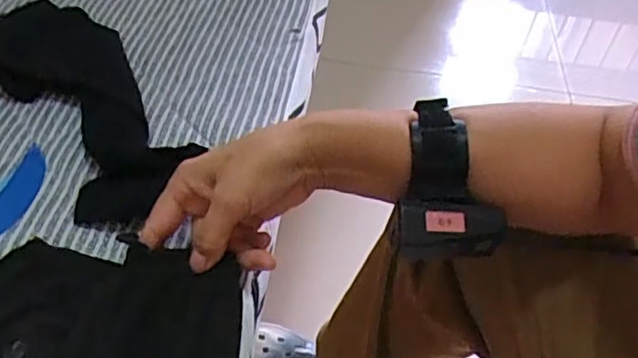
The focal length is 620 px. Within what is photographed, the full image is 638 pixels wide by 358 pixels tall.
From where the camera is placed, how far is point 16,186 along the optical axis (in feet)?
1.462

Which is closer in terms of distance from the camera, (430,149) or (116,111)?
(430,149)

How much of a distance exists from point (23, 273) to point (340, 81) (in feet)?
3.455

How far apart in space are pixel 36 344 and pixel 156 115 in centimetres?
21.0

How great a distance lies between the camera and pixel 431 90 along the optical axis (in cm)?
145.5

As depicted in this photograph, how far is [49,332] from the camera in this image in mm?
367

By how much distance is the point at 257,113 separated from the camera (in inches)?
20.53

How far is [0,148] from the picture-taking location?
47.1cm

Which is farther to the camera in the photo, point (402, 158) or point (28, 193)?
point (28, 193)

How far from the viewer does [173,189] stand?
39.2cm

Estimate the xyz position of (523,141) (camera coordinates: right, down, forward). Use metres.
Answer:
(0.130, -0.024, 0.405)

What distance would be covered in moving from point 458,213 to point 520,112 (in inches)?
3.24

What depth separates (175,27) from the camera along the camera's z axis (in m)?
0.612

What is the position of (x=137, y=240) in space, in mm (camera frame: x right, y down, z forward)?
(-115, 38, 390)

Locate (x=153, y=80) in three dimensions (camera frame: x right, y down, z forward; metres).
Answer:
(-0.146, -0.087, 0.540)

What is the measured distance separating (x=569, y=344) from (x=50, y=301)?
0.338 m

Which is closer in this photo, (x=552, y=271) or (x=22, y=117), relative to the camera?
(x=552, y=271)

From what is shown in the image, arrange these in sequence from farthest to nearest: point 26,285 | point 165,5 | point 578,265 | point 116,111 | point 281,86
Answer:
point 165,5 → point 281,86 → point 116,111 → point 578,265 → point 26,285

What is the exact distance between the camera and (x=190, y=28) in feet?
1.975

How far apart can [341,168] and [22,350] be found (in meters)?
0.221

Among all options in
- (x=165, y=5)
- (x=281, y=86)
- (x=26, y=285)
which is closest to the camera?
(x=26, y=285)

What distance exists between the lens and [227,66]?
563 mm

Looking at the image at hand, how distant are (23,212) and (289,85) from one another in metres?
0.241
